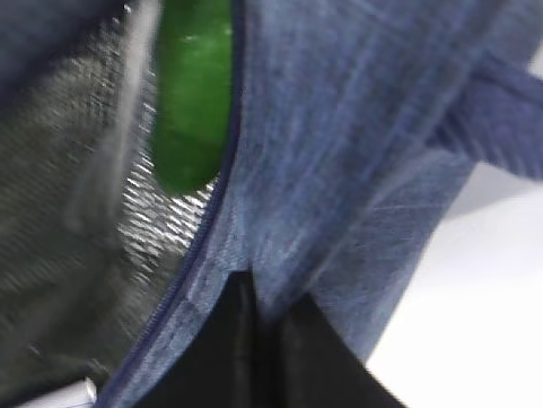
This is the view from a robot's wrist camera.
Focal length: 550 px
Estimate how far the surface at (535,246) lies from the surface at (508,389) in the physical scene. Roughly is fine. 5 centimeters.
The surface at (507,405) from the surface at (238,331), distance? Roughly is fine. 12 centimeters.
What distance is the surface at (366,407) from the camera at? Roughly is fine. 7 centimeters.
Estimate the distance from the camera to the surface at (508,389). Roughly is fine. 17 centimeters.
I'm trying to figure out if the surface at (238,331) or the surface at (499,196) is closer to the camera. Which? The surface at (238,331).
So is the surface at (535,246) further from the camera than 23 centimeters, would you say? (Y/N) N.
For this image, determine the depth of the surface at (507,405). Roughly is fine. 17 centimeters.
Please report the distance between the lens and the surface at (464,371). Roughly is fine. 19 centimeters.
